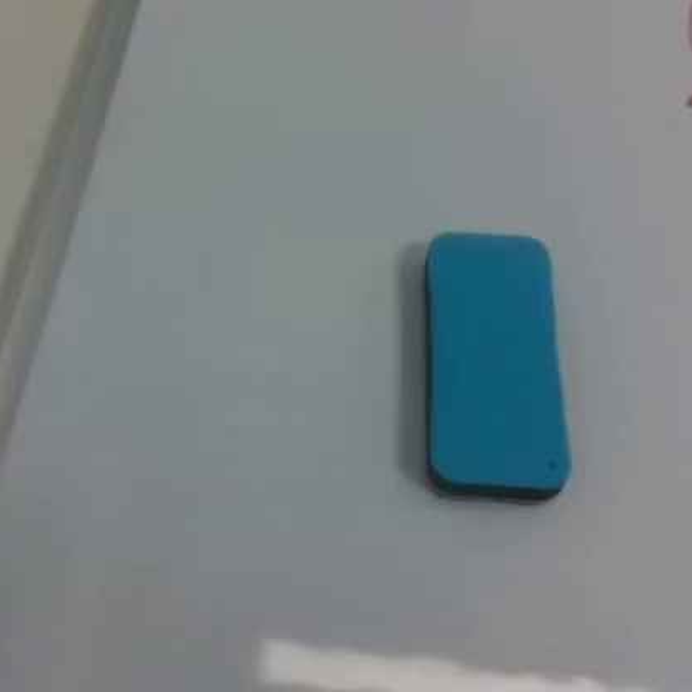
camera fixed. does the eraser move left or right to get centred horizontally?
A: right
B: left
B: left

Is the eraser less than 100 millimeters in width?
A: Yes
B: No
A: Yes

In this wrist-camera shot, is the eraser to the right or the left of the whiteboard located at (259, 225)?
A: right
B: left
A: right

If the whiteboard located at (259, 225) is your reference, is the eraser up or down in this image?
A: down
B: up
A: down

